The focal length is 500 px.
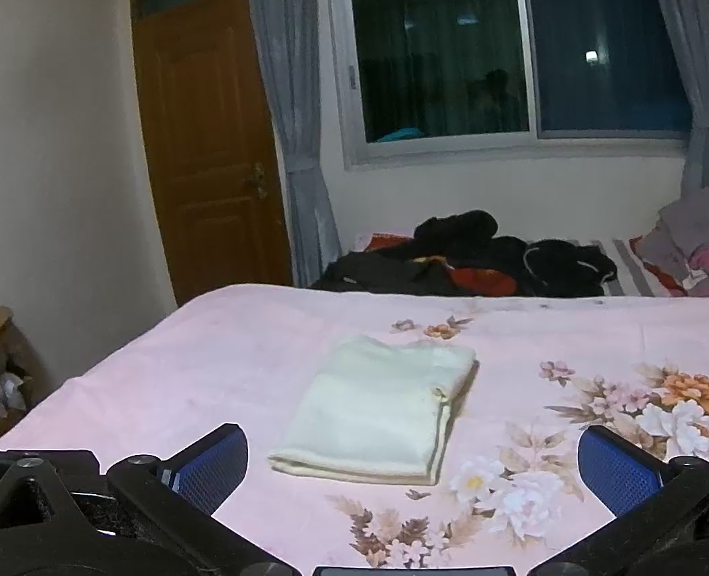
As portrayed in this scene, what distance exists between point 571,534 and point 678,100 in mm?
2338

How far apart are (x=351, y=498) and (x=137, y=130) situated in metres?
2.92

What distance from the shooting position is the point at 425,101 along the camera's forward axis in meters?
2.36

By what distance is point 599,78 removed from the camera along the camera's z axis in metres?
2.04

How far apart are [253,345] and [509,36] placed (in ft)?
6.57

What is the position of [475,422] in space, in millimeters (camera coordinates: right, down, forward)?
(149, 167, 601)

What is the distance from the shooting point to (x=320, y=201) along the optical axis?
8.169 ft

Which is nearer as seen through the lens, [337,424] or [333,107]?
[337,424]

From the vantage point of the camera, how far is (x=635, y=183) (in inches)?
82.57

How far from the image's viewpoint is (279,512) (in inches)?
19.44

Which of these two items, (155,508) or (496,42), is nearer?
(155,508)

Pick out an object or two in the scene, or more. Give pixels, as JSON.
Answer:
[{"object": "window", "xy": [510, 37]}]

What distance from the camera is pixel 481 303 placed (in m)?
0.94

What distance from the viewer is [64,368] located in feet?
7.85

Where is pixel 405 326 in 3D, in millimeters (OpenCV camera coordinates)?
(88, 67, 880)

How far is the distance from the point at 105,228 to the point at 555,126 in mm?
2505

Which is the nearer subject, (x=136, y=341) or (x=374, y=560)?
(x=374, y=560)

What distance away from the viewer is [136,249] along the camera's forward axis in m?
2.95
